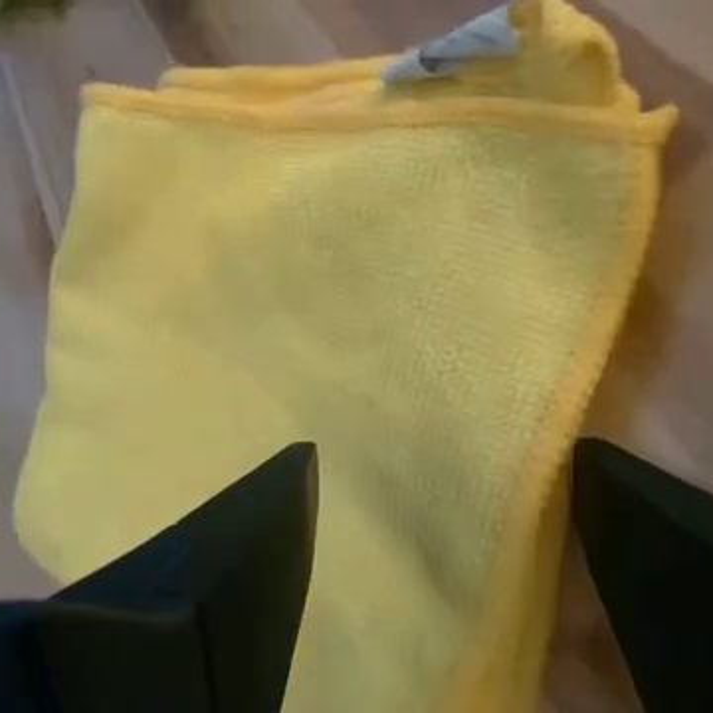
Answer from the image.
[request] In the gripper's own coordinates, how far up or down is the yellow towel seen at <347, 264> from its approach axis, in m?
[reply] The gripper should go 0.026 m up.
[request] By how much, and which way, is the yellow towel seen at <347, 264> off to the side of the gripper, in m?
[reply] Approximately 0.020 m to the left.
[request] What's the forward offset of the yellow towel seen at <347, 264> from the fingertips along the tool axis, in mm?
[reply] Something like 40 mm.
